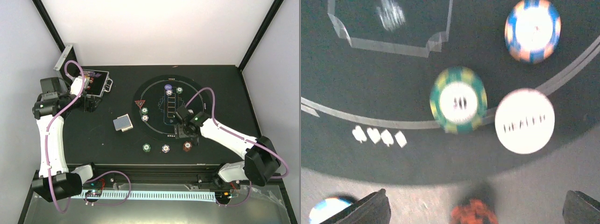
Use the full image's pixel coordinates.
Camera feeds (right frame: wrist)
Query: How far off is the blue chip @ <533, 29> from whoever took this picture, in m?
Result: 0.15 m
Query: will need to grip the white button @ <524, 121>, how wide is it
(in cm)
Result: 5 cm
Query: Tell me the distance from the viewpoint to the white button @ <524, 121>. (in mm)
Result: 164 mm
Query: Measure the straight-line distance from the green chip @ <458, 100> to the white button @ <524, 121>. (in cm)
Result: 6 cm
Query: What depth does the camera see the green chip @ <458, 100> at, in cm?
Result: 15 cm
